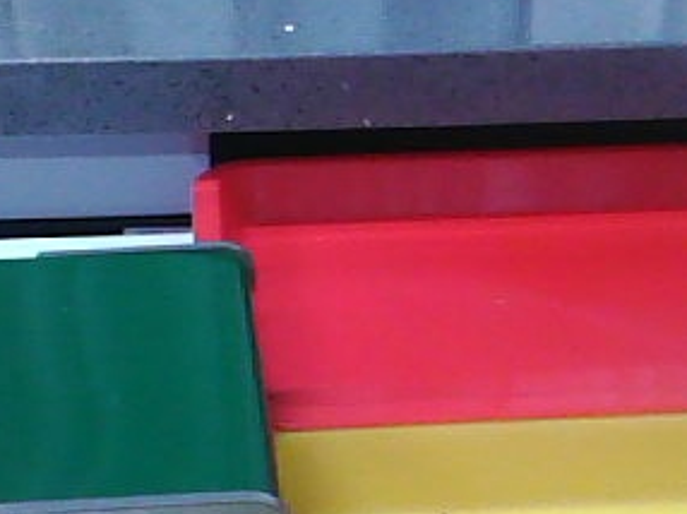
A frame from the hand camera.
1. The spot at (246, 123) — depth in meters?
0.590
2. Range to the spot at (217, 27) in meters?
0.623
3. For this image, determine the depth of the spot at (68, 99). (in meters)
0.573
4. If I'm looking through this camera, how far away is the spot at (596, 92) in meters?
0.604
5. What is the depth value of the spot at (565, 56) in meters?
0.594
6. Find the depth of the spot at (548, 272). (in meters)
0.576
